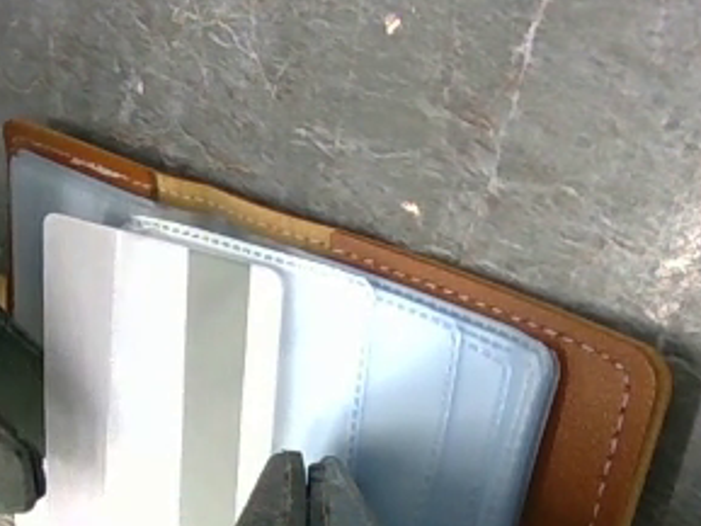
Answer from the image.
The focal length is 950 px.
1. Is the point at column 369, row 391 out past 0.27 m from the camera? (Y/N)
N
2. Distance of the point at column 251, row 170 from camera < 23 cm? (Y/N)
Y
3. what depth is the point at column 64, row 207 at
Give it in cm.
18.7 cm
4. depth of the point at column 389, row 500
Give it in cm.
14.1 cm
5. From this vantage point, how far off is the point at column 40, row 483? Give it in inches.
6.6 in
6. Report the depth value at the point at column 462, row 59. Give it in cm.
13.1 cm
